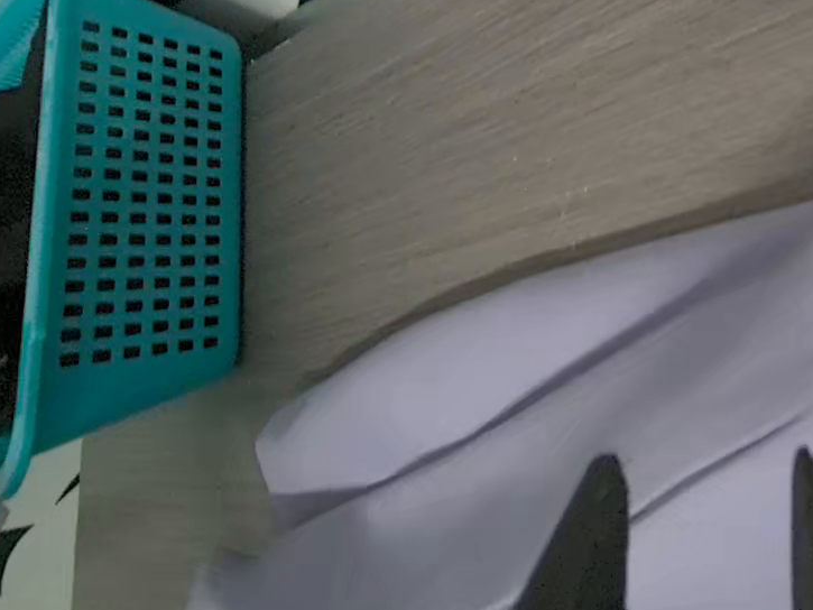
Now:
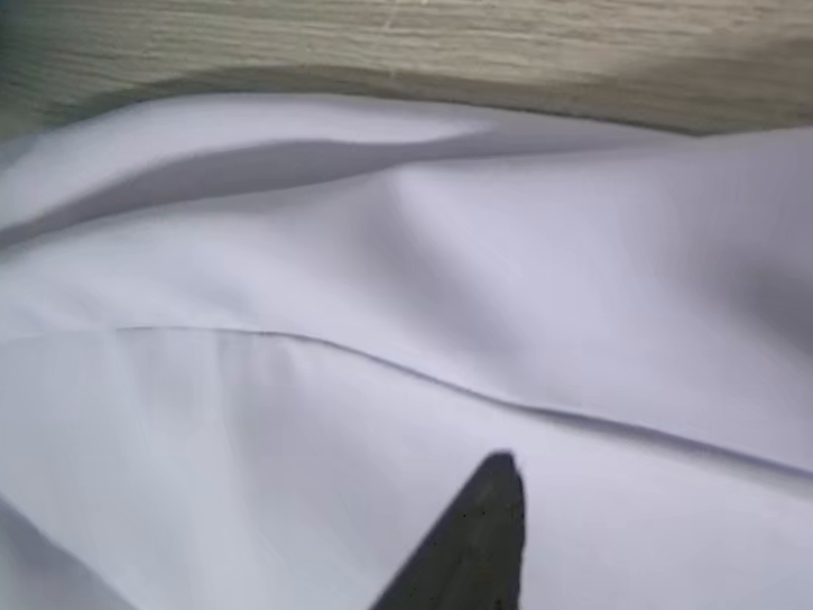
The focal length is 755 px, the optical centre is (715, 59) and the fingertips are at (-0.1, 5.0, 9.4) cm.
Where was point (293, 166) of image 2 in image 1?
[519, 331]
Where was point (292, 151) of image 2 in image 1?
[518, 324]
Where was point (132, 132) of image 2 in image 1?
[394, 351]
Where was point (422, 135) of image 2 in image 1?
[612, 277]
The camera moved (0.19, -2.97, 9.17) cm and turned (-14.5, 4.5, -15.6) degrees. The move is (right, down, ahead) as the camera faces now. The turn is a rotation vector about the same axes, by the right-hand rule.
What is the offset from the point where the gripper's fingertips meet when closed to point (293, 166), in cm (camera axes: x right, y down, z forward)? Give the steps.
Match in image 1: (519, 331)
Lens distortion: small
With the camera's turn undone = (519, 331) rotated by (14.5, -4.5, 15.6) degrees = (426, 68)
Shift in x = 426 − 293 = 133 px
Pixels from centre = 426 − 715 = -289 px
Depth = (focal length × move right − pixels from centre × move ahead) ÷ shift = (755 × 0.19 − (-289) × 9.17) ÷ 133 = (143.45 − (-2650.13)) ÷ 133 = 2793.58 ÷ 133 = 21.0 cm
Right of the camera ≈ -11.7 cm
Down from the camera ≈ 2.8 cm
From the fingertips = (right, down, depth) − fingertips = (-11.7, 2.8, 21.0) − (-0.1, 5.0, 9.4) = (-11.6, -2.2, 11.6) cm
Would closing now pinch that exact spot? no
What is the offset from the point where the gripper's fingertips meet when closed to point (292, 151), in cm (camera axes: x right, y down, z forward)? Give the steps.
Match in image 1: (518, 324)
Lens distortion: small
With the camera's turn undone = (518, 324) rotated by (14.5, -4.5, 15.6) degrees = (426, 61)
Shift in x = 426 − 292 = 134 px
Pixels from centre = 426 − 715 = -289 px
Depth = (focal length × move right − pixels from centre × move ahead) ÷ shift = (755 × 0.19 − (-289) × 9.17) ÷ 134 = (143.45 − (-2650.13)) ÷ 134 = 2793.58 ÷ 134 = 20.8 cm
Right of the camera = (x − centre x) × depth ÷ focal length = (292 − 715) × 20.8 ÷ 755 = -11.7 cm
Down from the camera = (y − centre y) × depth ÷ focal length = (151 − 59) × 20.8 ÷ 755 = 2.5 cm
From the fingertips = (right, down, depth) − fingertips = (-11.7, 2.5, 20.8) − (-0.1, 5.0, 9.4) = (-11.6, -2.5, 11.4) cm
Would closing now pinch that exact spot? no
